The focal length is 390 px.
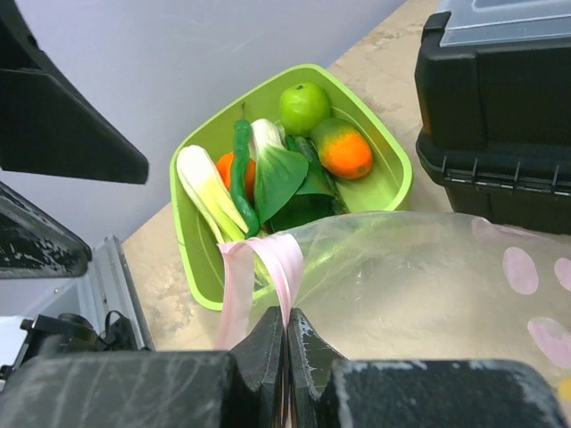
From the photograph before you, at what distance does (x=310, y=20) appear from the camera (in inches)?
26.49

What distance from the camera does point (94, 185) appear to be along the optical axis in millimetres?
647

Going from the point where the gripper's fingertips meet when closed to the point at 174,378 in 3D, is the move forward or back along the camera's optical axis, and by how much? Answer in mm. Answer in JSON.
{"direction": "back", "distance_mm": 113}

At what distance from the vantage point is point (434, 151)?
0.331 meters

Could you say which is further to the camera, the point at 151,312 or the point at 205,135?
the point at 205,135

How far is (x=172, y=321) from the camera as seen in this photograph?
0.529 m

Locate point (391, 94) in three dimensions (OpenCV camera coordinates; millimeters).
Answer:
(161, -182, 587)

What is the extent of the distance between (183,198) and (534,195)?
1.411 feet

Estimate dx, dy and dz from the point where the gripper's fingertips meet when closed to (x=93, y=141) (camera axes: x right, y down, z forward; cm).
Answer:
(-9.8, -7.5, 5.3)

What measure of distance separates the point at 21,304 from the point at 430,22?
2.516 feet

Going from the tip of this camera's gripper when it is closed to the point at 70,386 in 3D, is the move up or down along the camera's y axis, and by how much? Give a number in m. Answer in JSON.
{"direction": "up", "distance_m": 0.023}

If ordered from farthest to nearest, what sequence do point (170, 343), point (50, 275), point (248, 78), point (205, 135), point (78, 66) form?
1. point (248, 78)
2. point (205, 135)
3. point (78, 66)
4. point (170, 343)
5. point (50, 275)

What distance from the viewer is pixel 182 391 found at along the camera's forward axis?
0.104 feet

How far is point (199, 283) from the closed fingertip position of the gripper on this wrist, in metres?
0.313

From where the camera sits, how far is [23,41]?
0.588ft

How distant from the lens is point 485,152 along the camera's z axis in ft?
0.990

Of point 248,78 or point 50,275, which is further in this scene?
point 248,78

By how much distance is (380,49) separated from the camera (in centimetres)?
66.8

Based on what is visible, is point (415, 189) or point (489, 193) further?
point (415, 189)

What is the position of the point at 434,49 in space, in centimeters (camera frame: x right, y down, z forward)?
(10.6, -11.7, 27.4)

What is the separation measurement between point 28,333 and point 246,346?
1.288ft

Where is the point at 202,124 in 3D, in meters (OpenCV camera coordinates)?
(-0.145, -0.156, 0.679)

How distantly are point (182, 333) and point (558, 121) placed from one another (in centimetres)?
46.3

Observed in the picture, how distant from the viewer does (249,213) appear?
0.458 meters

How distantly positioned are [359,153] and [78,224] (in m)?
0.495

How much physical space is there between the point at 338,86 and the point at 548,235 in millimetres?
308

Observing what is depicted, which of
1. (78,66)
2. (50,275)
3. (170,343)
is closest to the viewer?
(50,275)
